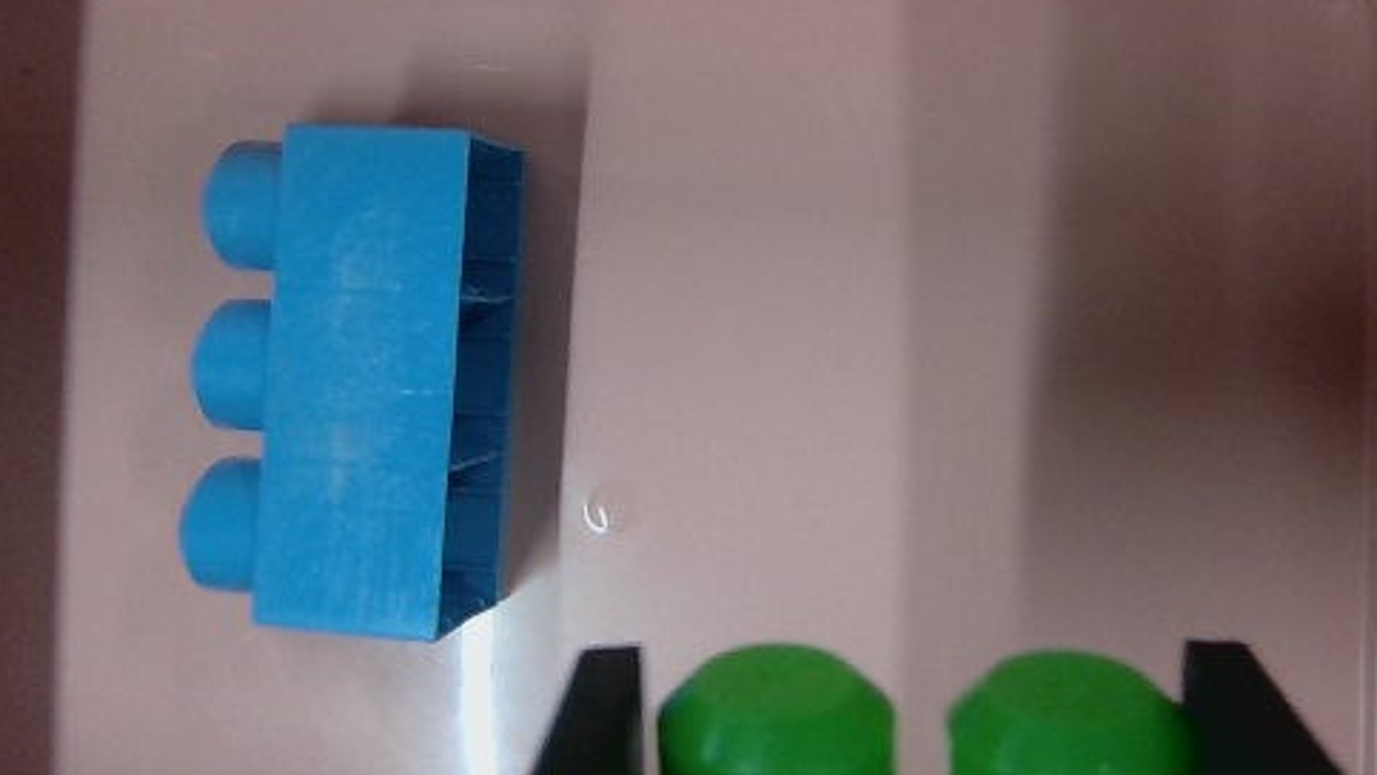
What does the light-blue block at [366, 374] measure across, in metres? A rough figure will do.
0.06 metres
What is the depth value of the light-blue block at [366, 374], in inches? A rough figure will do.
10 inches
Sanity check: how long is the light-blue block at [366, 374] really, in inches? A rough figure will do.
4 inches
